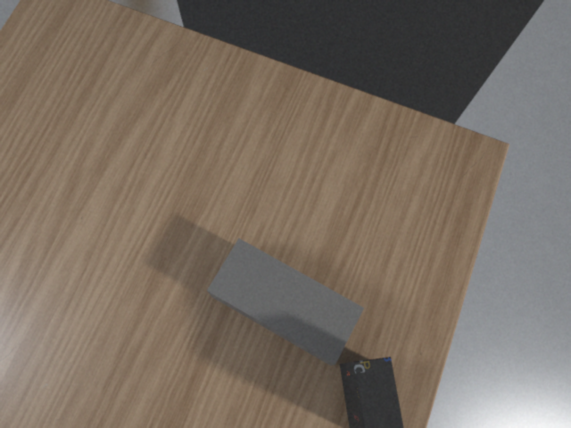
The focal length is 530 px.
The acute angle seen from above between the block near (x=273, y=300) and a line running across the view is 29 degrees.
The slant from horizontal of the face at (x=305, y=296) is 0 degrees.
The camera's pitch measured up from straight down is 17 degrees.
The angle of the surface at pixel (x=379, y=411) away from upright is 90 degrees.
